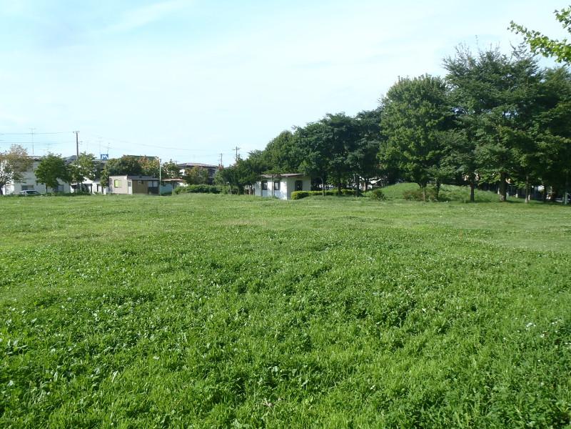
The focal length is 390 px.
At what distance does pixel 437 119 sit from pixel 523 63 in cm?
836

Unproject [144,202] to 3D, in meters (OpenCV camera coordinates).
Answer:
(-11.97, -1.00, 33.16)

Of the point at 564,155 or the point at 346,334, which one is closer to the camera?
the point at 346,334

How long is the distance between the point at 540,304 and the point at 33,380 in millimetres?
6806

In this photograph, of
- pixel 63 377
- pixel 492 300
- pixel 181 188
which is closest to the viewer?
pixel 63 377

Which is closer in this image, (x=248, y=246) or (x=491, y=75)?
(x=248, y=246)

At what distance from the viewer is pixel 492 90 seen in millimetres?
33344

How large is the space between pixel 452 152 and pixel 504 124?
508 centimetres

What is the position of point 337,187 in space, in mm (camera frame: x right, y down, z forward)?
(7503, -3881, 56625)

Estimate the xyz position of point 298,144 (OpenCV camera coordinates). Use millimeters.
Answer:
(1711, -9016, 50594)

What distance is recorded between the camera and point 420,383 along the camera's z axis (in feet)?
13.2

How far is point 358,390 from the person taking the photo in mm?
4008

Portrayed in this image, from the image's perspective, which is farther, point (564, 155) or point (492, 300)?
point (564, 155)

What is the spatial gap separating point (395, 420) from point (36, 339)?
439 cm

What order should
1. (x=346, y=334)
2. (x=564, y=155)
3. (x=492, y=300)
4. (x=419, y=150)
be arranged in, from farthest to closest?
(x=419, y=150) → (x=564, y=155) → (x=492, y=300) → (x=346, y=334)

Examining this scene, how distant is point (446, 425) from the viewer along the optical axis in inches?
133

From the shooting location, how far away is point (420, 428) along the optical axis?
338 cm

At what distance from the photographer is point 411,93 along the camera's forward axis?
132ft

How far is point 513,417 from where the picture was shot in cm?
334

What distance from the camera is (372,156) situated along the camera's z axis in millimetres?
47656

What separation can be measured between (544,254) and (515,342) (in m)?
6.32

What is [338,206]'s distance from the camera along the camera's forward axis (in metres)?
31.4

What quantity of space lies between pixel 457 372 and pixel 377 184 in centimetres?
6138
